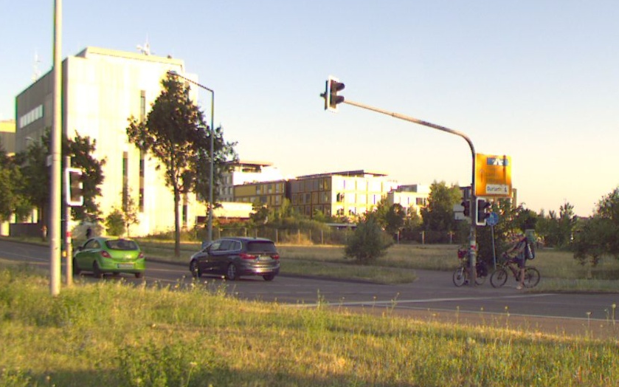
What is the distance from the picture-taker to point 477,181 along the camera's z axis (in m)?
25.7

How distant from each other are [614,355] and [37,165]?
6985cm

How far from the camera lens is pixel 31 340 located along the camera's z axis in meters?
8.71

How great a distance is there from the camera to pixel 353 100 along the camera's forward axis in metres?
22.7

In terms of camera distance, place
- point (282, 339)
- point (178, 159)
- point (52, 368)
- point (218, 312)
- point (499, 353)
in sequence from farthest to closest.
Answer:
point (178, 159) → point (218, 312) → point (282, 339) → point (499, 353) → point (52, 368)

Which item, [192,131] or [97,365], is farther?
[192,131]

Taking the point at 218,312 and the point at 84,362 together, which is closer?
the point at 84,362

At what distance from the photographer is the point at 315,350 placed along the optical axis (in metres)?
8.29

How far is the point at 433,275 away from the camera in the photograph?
2975cm

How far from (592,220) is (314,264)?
13634 mm

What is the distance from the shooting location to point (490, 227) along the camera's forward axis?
1309 inches

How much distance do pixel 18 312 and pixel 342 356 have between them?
22.1ft

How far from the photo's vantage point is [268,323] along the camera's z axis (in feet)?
34.8

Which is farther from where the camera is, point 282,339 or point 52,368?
point 282,339

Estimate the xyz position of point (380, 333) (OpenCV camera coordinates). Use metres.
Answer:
(0.95, 1.77, 9.54)

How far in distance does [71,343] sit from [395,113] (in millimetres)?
16661

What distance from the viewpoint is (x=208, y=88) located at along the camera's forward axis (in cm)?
4269

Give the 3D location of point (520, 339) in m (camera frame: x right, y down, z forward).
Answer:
(2.70, 1.78, 9.06)

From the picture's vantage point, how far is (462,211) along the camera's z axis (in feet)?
87.5

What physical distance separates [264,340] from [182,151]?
37.0 m

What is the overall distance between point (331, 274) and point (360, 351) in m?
21.8

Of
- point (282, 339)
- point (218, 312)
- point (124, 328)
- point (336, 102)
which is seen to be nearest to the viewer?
point (282, 339)

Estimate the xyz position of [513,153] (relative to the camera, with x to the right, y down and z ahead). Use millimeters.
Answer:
(7419, -1386, 26058)
